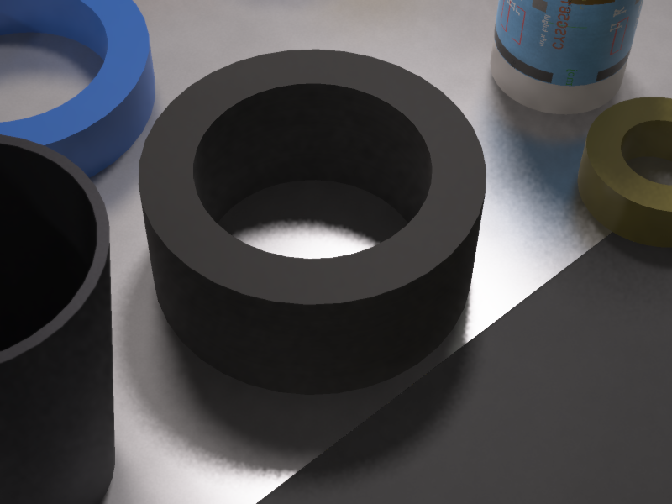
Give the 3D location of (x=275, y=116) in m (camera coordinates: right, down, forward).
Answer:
(-0.021, -0.047, 0.431)

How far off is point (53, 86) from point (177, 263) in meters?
0.146

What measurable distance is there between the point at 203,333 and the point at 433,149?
94 millimetres

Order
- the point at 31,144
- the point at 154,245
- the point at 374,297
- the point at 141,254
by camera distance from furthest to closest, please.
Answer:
1. the point at 141,254
2. the point at 154,245
3. the point at 374,297
4. the point at 31,144

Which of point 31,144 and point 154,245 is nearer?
point 31,144

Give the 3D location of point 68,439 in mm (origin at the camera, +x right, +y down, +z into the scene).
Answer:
(-70, 49, 328)

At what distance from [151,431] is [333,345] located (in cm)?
6.4

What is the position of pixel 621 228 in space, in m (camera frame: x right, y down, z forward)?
(0.101, -0.008, 0.442)

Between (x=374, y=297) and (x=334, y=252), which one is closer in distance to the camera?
(x=374, y=297)

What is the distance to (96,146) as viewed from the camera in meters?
0.451

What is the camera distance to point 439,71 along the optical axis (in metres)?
0.498

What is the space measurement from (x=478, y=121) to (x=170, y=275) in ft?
0.498

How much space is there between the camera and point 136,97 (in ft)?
1.507

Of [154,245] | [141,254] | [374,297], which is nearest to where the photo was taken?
[374,297]

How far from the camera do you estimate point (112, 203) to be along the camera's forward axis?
0.451 m

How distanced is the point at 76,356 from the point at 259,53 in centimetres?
22.8

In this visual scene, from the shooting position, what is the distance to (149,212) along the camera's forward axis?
38.5cm

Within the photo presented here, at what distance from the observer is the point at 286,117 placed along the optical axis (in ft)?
1.421

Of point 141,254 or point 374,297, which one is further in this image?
point 141,254

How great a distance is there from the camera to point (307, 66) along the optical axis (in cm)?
42.8

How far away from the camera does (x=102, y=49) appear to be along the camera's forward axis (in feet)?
1.623

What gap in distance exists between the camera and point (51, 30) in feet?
1.663

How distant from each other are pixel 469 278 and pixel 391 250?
4.5 centimetres
